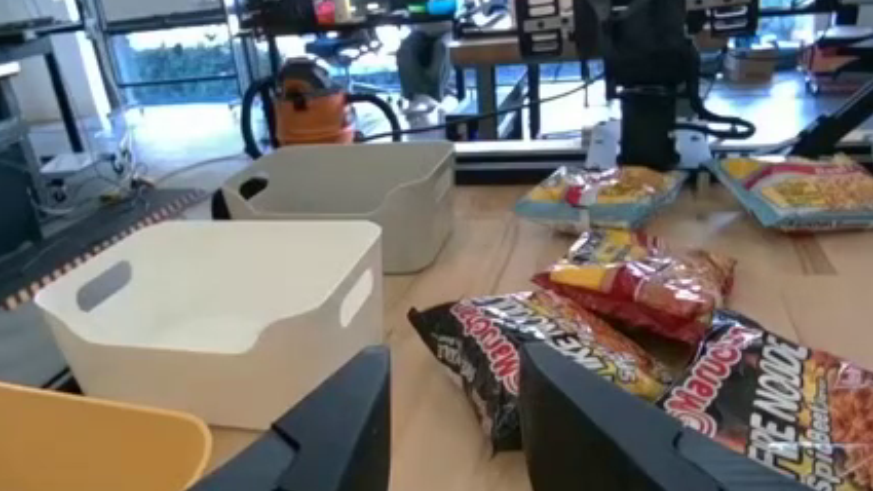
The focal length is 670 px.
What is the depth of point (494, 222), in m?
0.659
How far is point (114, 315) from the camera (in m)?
0.474
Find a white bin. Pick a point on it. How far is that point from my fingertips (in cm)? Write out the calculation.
Where the fingertips would meet: at (451, 377), depth ≈ 11.0 cm
White bin: at (216, 313), depth ≈ 52.9 cm
Ahead = object depth − fingertip depth = 52.9 − 11.0 = 41.9 cm
Right of the fingertips ≈ -14.8 cm
Down from the fingertips ≈ 2.3 cm
Distance = √(ahead² + right² + down²) = √(41.9² + (-14.8)² + 2.3²) = 44.5 cm
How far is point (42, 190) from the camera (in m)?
3.162
